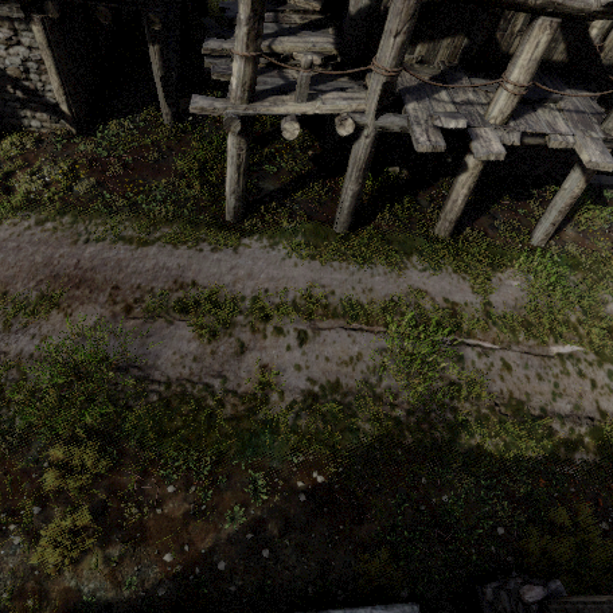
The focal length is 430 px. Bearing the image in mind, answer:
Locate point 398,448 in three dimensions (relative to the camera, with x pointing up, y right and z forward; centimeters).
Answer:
(-228, 148, 688)

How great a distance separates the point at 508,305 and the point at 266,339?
497 cm

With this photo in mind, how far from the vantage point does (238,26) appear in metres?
6.77

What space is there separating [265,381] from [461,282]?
4.62m

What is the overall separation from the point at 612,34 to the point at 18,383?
42.3 feet

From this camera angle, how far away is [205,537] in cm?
601

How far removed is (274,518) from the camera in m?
6.23

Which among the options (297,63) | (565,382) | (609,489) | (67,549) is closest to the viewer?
(67,549)

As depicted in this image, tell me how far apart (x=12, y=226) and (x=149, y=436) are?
18.1ft

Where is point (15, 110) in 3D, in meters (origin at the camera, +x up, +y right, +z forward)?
(4.70, -6.99, 10.36)

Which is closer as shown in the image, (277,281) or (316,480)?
(316,480)

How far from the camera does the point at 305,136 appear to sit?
11552 mm

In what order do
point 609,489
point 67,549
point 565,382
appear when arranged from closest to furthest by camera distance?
1. point 67,549
2. point 609,489
3. point 565,382

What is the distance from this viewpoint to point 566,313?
8749 millimetres

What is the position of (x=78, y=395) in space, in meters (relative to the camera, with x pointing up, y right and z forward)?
(-1.39, -3.52, 6.63)

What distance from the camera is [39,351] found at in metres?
7.18

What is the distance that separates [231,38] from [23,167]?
5666 millimetres

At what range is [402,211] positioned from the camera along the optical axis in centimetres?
1019

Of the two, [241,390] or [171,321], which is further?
[171,321]

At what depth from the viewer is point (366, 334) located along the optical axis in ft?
26.2

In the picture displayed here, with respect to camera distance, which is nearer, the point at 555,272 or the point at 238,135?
the point at 238,135

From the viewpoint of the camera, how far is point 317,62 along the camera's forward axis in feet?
28.8

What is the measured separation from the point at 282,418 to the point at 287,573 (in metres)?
2.11
